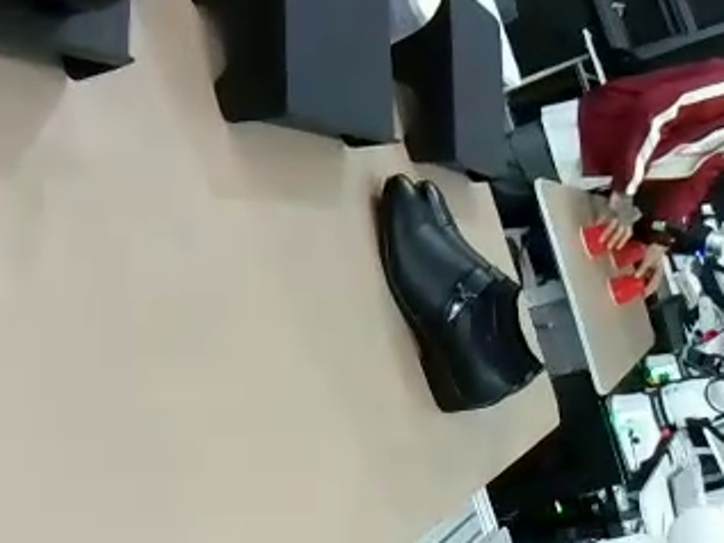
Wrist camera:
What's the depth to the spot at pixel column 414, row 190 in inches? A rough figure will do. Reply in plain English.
It's 36 inches away.
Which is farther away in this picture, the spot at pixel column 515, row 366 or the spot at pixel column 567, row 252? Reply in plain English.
The spot at pixel column 567, row 252 is deeper.
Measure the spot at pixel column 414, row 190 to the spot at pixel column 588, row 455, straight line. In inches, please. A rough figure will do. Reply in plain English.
58 inches
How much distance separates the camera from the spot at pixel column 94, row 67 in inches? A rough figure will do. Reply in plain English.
Around 21 inches.
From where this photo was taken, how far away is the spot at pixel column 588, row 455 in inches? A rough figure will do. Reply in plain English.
85 inches.
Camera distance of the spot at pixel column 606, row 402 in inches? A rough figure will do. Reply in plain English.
Roughly 84 inches.
